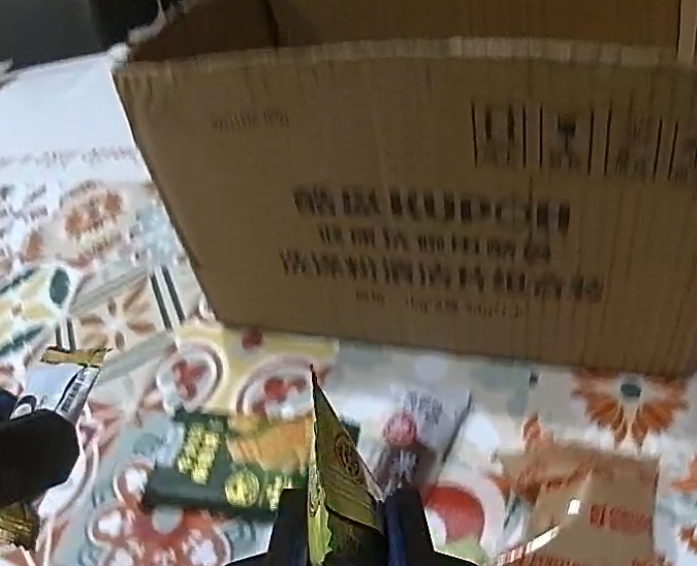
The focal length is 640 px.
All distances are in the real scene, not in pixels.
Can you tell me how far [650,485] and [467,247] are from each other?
110 millimetres

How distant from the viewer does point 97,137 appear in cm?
55.0

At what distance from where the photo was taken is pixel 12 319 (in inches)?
14.67

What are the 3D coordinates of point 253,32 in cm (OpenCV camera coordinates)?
(-5.1, -13.6, 32.5)

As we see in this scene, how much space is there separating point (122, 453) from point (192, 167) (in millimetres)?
138

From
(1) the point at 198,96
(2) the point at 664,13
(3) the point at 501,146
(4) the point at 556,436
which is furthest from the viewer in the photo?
(2) the point at 664,13

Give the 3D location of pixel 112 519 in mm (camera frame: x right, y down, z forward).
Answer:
(-105, 103, 254)

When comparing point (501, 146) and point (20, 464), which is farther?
point (501, 146)

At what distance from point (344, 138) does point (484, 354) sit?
120 mm

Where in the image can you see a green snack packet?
[339,503]

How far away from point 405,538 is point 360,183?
15.0 cm

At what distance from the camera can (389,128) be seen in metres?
0.21

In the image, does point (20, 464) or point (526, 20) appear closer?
point (20, 464)

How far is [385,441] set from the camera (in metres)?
0.24

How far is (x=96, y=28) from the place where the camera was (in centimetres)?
84.1

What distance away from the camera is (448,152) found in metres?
0.21

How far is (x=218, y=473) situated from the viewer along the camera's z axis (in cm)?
24.9

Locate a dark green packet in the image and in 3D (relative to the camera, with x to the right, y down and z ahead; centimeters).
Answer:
(216,461), at (-5.5, 7.4, 25.4)

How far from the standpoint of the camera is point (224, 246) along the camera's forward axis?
277mm

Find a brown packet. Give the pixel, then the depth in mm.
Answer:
(588, 555), 174 mm
